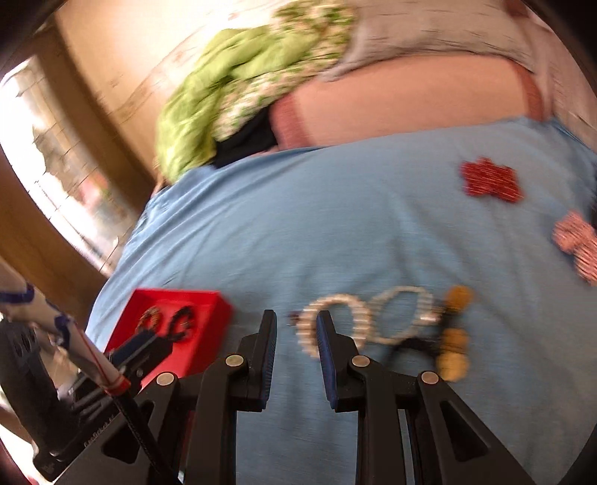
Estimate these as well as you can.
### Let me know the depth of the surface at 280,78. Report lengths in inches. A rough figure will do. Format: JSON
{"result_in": 18}

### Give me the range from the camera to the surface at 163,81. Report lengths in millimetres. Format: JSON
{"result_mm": 684}

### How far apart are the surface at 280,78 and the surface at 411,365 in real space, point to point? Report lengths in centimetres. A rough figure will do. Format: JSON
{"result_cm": 63}

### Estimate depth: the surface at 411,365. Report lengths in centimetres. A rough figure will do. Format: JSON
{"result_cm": 15}

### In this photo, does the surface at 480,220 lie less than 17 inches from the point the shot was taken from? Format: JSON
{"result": true}

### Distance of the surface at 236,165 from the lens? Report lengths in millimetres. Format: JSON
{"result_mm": 566}

